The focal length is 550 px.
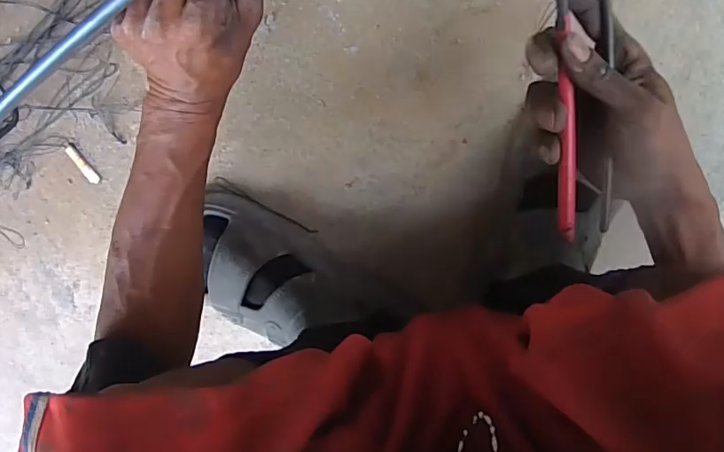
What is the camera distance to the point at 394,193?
1.549ft

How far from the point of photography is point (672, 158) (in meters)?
0.264

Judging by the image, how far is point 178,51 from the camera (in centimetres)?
26.9

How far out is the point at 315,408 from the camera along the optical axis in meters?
0.204

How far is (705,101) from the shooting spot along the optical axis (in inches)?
16.55

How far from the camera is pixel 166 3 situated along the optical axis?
0.254 metres

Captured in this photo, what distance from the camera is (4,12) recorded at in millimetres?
376

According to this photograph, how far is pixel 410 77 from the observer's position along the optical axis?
0.415 m
